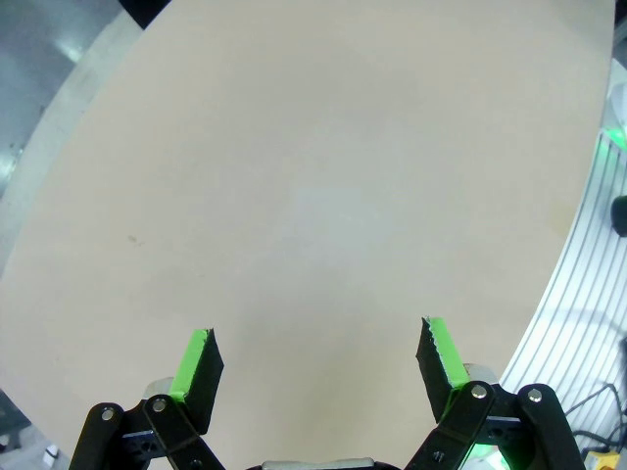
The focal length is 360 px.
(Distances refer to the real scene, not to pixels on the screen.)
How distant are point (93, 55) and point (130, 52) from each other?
1.371 meters

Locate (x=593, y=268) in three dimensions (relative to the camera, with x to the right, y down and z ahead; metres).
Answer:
(0.512, 0.052, 0.506)

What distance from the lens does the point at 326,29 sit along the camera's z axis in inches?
15.16

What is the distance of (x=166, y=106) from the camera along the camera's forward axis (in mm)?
377

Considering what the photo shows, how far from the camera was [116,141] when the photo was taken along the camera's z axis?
37.4 centimetres

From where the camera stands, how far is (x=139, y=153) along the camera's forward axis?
1.221ft

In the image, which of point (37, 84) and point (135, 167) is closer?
point (135, 167)

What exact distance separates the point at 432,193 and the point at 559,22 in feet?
1.322

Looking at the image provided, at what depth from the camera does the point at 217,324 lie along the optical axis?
357mm

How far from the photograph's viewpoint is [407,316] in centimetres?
35.7

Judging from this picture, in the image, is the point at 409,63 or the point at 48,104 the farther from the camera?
the point at 48,104

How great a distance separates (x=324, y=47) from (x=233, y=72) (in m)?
0.113

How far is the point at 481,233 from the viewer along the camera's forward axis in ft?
1.193

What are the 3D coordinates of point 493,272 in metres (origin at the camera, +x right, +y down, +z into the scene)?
(0.200, 0.036, 0.360)

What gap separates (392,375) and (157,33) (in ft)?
1.679

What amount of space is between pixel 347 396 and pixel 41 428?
1.412 feet

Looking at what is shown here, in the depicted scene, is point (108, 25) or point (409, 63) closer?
point (409, 63)

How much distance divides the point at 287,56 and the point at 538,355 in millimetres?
584

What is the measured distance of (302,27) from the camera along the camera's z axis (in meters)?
0.385

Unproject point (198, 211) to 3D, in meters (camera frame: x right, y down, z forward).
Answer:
(-0.123, -0.030, 0.366)

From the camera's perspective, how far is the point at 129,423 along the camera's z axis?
0.290 ft
